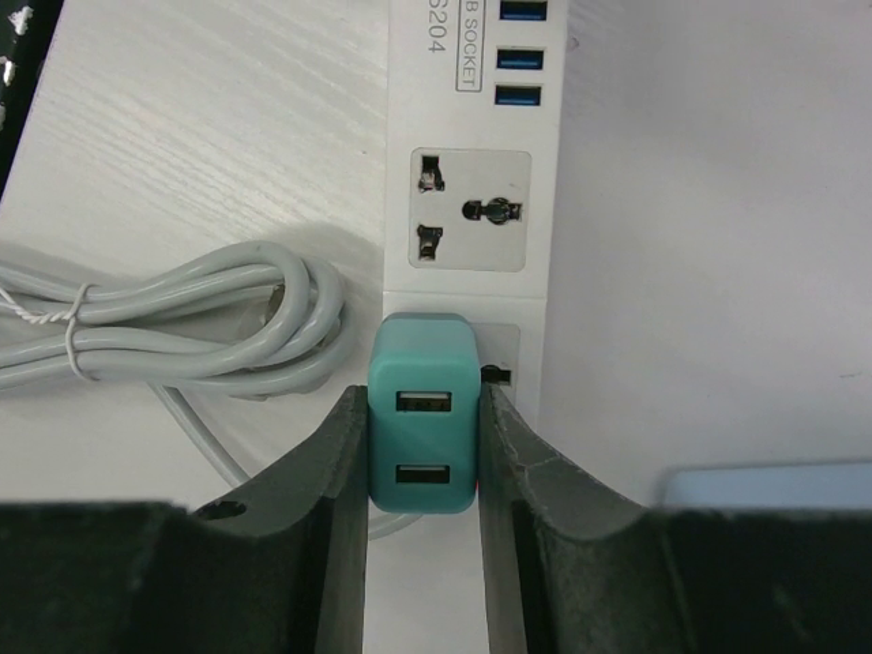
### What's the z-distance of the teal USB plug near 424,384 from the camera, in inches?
5.1 inches

